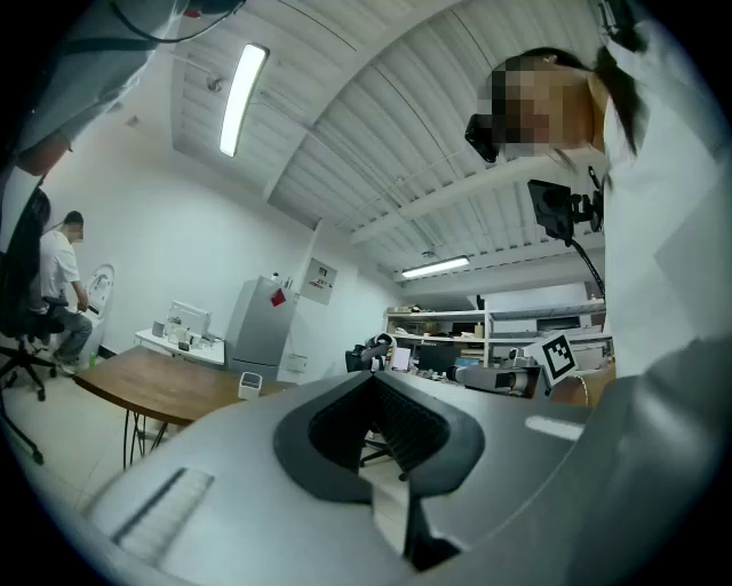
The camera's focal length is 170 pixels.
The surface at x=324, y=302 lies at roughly 2.52 m from the camera.
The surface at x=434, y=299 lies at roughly 3.97 m from the camera.
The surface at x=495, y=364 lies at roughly 2.05 m from the camera.
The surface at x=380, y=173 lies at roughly 1.82 m from the camera.
